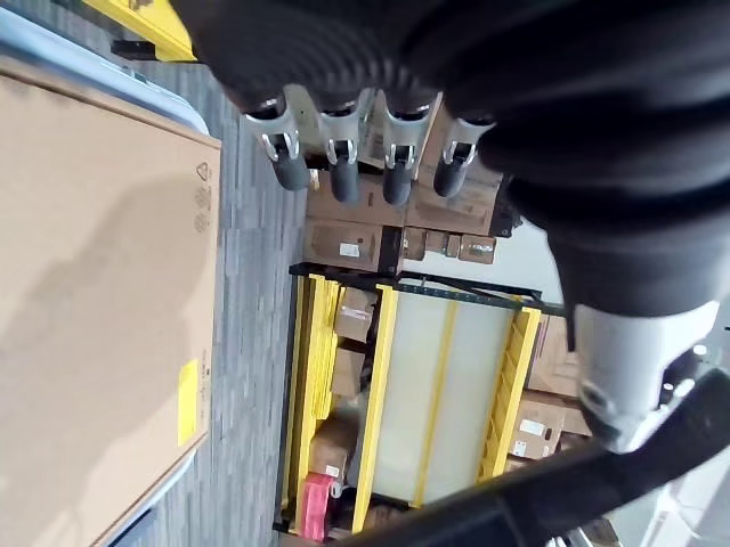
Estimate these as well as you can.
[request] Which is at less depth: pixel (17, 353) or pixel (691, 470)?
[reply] pixel (691, 470)
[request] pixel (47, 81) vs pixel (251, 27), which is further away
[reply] pixel (47, 81)
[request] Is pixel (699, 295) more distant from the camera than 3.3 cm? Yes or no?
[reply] yes
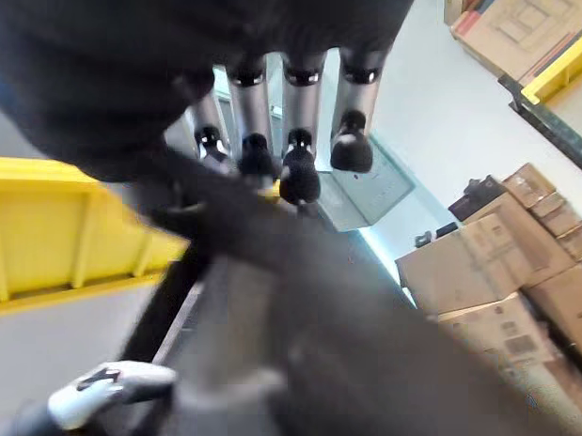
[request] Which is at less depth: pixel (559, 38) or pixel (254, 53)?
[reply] pixel (254, 53)
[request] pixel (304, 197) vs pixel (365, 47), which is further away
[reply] pixel (304, 197)
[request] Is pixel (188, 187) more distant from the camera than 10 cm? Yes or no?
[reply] no
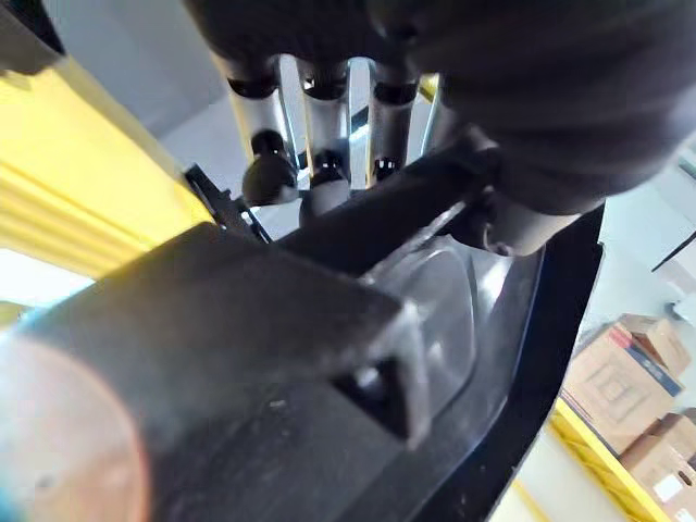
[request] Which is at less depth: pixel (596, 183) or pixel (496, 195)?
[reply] pixel (596, 183)
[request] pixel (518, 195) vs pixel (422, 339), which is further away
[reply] pixel (422, 339)
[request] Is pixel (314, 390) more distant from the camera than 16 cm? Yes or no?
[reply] no
